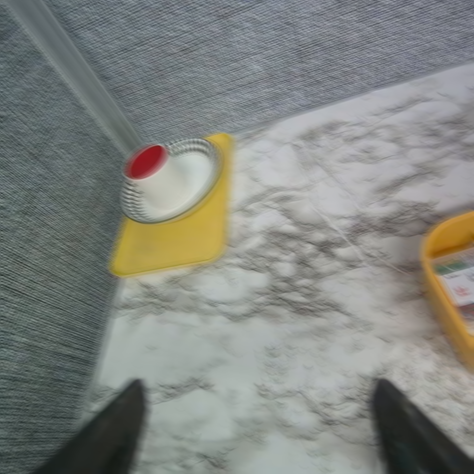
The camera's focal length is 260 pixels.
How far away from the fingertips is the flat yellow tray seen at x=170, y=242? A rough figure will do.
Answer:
~396 millimetres
